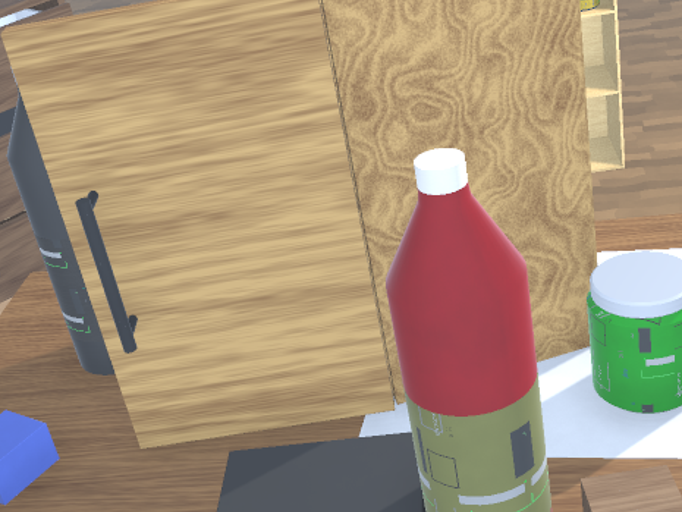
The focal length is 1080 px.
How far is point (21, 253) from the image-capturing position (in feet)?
6.74

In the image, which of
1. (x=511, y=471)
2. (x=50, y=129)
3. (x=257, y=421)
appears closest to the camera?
(x=511, y=471)

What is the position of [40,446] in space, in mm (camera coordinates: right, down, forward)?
(-263, 167, 946)

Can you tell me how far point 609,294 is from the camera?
2.776 feet

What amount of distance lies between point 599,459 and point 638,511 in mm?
137

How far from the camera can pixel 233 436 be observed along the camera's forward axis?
0.95m

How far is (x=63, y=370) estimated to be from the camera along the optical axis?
109.5 cm

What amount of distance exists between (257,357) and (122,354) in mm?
113

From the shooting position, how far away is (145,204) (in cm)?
83.8

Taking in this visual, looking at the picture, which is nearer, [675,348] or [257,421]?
[675,348]

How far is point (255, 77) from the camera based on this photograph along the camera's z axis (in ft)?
2.59

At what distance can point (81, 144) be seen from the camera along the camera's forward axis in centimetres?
81.3

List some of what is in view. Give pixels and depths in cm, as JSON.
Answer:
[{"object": "block", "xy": [5, 456], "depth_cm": 91.5}, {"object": "bottle", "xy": [471, 385], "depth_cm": 65.9}]

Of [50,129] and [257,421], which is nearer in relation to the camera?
[50,129]

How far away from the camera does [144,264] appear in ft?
2.83

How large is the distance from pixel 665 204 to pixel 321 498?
6.666 ft

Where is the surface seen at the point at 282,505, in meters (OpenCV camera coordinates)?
(-0.043, 0.183, 0.792)

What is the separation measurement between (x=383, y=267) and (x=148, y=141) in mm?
215
